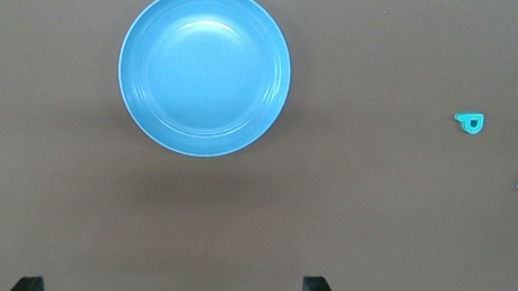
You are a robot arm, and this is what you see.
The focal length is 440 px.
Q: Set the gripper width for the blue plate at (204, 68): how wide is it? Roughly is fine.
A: Around 20 cm.
